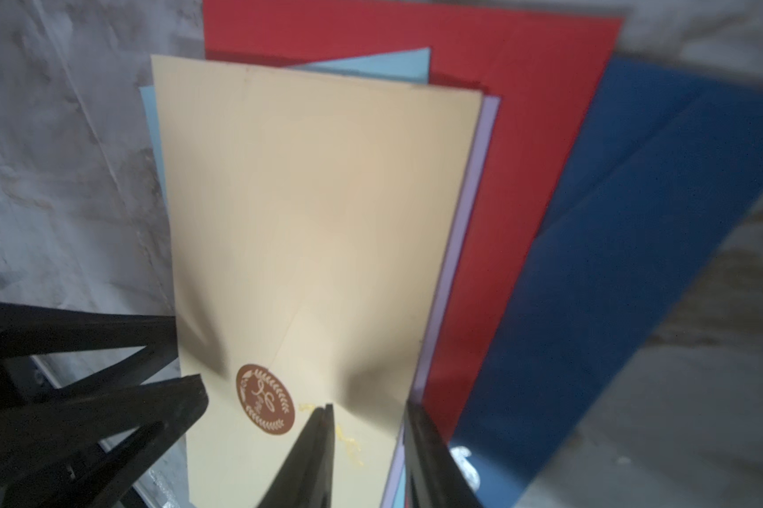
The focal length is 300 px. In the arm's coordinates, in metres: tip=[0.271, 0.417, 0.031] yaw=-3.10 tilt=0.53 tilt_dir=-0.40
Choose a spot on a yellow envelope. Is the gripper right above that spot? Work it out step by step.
Yellow envelope: pixel (315, 167)
Where the gripper would land: (374, 417)
Error right in the picture ~ -0.017 m
Error up in the picture ~ 0.073 m
Picture right, in the arm's axes = (cos(yaw), sin(yaw)) = (cos(-3.10), sin(-3.10)) = (-0.999, -0.042)
Picture up, in the arm's axes = (-sin(yaw), cos(yaw)) = (0.042, -0.999)
Move = error right * picture right + error up * picture up = -0.017 * (-0.999, -0.042) + 0.073 * (0.042, -0.999) = (0.020, -0.072) m
New position = tip + move = (0.271, 0.417) + (0.020, -0.072) = (0.291, 0.345) m
Length of the move = sqrt(0.020**2 + (-0.072)**2) = 0.075 m
Lined up (within 0.02 m)? 0.075 >= 0.02, so no
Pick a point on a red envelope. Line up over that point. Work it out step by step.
Red envelope: pixel (533, 57)
Where the gripper would land: (374, 417)
Error right in the picture ~ 0.035 m
Error up in the picture ~ 0.094 m
Picture right, in the arm's axes = (cos(yaw), sin(yaw)) = (cos(-3.10), sin(-3.10)) = (-0.999, -0.042)
Picture up, in the arm's axes = (-sin(yaw), cos(yaw)) = (0.042, -0.999)
Move = error right * picture right + error up * picture up = 0.035 * (-0.999, -0.042) + 0.094 * (0.042, -0.999) = (-0.031, -0.095) m
New position = tip + move = (0.271, 0.417) + (-0.031, -0.095) = (0.240, 0.322) m
Length of the move = sqrt((-0.031)**2 + (-0.095)**2) = 0.100 m
Lined up to begin with (within 0.02 m)? 0.100 >= 0.02, so no
